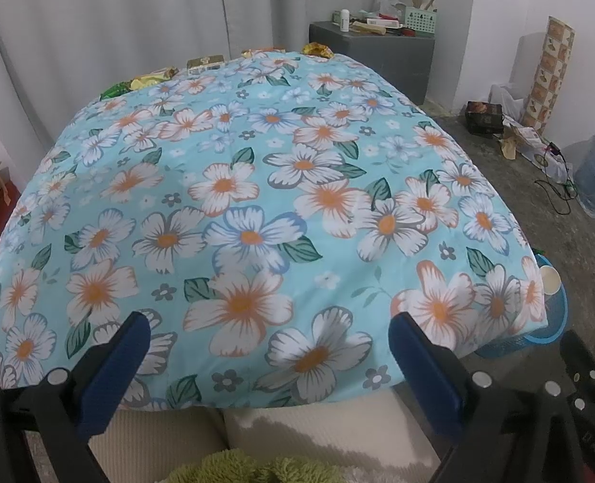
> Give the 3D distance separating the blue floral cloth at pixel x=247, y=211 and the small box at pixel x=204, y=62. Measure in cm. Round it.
42 centimetres.
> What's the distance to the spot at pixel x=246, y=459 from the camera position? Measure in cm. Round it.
16 centimetres.
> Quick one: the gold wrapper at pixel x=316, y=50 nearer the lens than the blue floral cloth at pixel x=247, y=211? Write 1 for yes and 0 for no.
0
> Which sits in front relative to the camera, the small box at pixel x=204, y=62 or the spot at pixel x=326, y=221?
The spot at pixel x=326, y=221.
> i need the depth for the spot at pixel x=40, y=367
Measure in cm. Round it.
14 centimetres.
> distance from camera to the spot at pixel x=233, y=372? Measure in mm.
162 millimetres.
